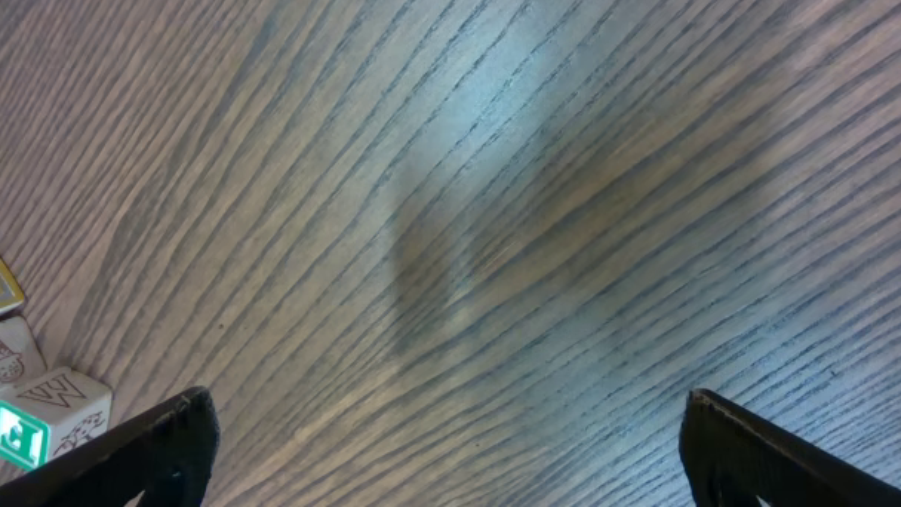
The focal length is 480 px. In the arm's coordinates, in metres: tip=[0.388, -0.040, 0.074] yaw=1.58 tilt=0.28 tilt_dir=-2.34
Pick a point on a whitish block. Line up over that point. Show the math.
Whitish block: at (11, 363)
Going straight down, the gripper lands at: (494, 282)
Offset right in the picture ≈ -0.228 m
Offset up in the picture ≈ -0.056 m
Picture right, in the arm's axes = (cos(yaw), sin(yaw)) = (cos(1.58), sin(1.58)) = (-0.009, 1.000)
Picture up, in the arm's axes = (-sin(yaw), cos(yaw)) = (-1.000, -0.009)
Move = offset right · picture right + offset up · picture up = -0.228 · (-0.009, 1.000) + (-0.056) · (-1.000, -0.009) = (0.058, -0.227) m
Goal = tip + move = (0.388, -0.040) + (0.058, -0.227) = (0.446, -0.267) m
Distance to move = √(0.058² + (-0.227)²) = 0.234 m
Lined up already (within 0.02 m)? 0.234 ≥ 0.02, so no
